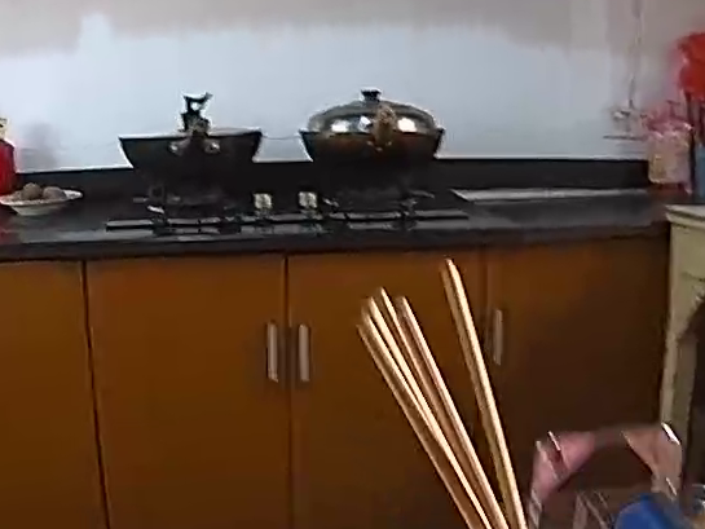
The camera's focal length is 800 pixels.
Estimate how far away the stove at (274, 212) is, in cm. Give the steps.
Physical span ~ 75.2 cm
Endpoints: (116, 216), (468, 209)
Apparent span = sqrt((468 - 116)**2 + (216 - 209)**2) = 352 px
Distance = focal length * physical span / apparent span = 800 * 75.2 / 352 = 170.9 cm
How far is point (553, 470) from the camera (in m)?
0.38
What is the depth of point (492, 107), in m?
1.98
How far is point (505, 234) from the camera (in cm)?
146.8
